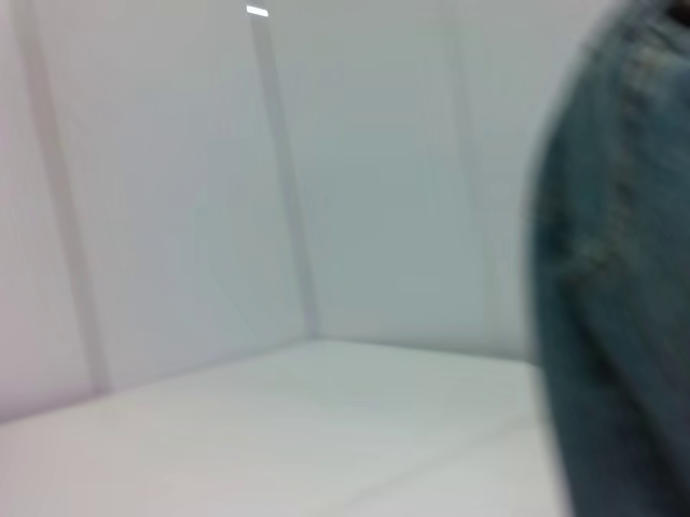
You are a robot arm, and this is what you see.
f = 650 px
What's the straight distance from the spot at pixel x=346, y=365 over to the spot at pixel x=494, y=264? Give it in mm. Answer in JSON. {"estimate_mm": 256}
If I'm looking through this camera, how far away is the spot at pixel x=490, y=206? Give it in mm. Answer in JSON. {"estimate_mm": 860}
Is the gap between the camera and the spot at pixel x=259, y=28 smaller than 2000 mm? Answer in JSON. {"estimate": true}
How far is the spot at pixel x=346, y=365 from where the picture was taken? Give it in mm. Answer in JSON. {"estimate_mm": 948}
Please tell me the depth of the spot at pixel x=337, y=474 as seen from the camera. Give it in mm. Answer in JSON. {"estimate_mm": 545}
Relative to the camera, is the spot at pixel x=494, y=264 farther off than the spot at pixel x=504, y=396? Answer in JSON. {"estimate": true}
